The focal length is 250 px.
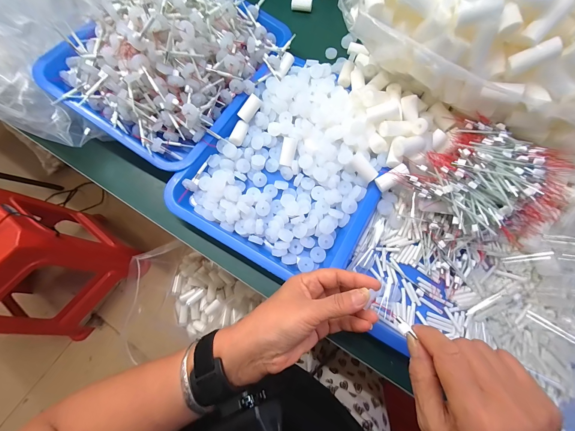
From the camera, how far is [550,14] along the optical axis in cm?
24.8

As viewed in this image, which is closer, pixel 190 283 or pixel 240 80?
pixel 240 80

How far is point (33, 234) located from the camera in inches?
26.76

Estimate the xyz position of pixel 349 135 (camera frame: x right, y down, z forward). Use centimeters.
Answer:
(8.8, -11.4, 35.9)

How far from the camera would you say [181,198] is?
0.348m

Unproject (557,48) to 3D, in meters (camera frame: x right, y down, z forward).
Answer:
(0.273, -0.168, 0.255)

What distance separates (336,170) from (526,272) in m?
0.266

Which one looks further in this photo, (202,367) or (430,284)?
(430,284)

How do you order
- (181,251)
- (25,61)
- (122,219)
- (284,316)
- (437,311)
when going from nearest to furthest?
(284,316) → (437,311) → (25,61) → (181,251) → (122,219)

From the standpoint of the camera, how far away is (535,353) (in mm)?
282

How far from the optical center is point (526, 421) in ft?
0.517

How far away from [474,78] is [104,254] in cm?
110.2

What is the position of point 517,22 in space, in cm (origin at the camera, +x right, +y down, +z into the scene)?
(23.0, -19.3, 25.3)

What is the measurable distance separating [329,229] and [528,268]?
0.246 metres

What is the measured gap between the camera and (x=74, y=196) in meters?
1.209

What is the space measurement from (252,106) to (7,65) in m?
0.338

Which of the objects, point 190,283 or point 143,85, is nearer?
point 143,85

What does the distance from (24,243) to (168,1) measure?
0.720 m

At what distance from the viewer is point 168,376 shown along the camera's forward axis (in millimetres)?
234

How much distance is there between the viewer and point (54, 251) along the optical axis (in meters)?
0.740

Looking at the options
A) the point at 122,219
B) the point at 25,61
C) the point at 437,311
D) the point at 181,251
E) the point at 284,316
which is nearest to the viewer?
the point at 284,316

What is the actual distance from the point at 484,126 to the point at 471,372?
0.292 meters

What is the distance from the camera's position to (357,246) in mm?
335
